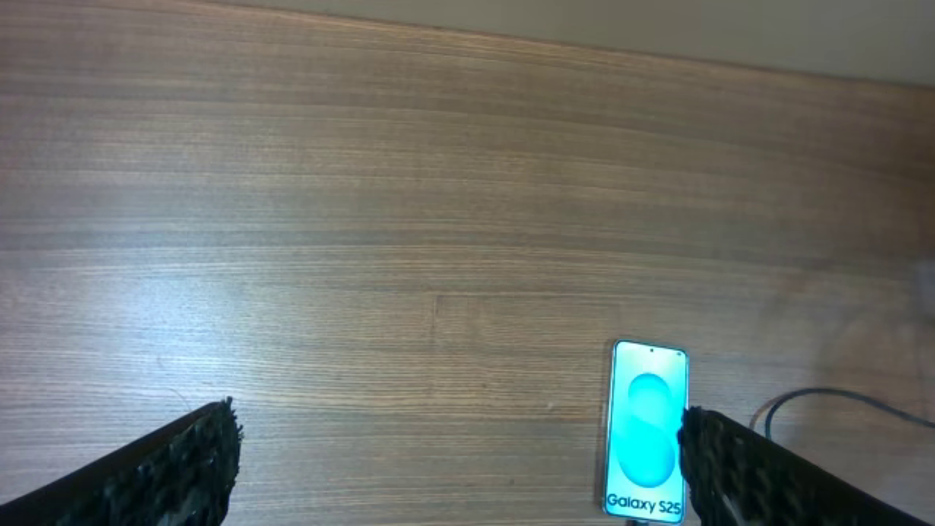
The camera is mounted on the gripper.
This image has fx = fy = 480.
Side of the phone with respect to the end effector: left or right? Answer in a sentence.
The lateral correction needed for the phone is to the right.

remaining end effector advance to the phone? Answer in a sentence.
Measured along the approach axis, the fingertips are short of the phone by 9.9 in.

